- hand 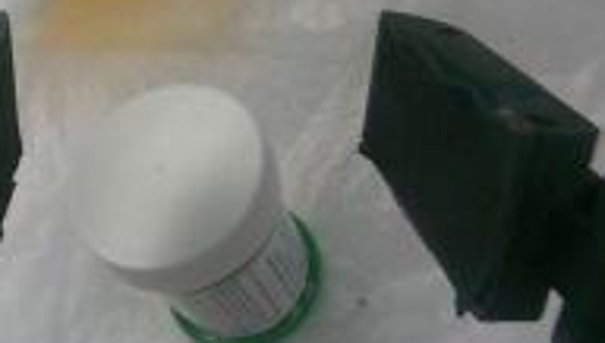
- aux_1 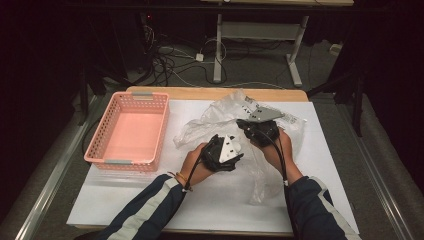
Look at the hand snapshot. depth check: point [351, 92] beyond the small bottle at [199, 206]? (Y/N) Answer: Y
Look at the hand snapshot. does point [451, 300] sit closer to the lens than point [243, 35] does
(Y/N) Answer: Y
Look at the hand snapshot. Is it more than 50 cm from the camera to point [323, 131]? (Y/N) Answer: N
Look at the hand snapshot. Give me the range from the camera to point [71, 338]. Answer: ~17.3 cm
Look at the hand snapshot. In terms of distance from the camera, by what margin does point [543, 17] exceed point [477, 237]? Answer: ~9.8 cm
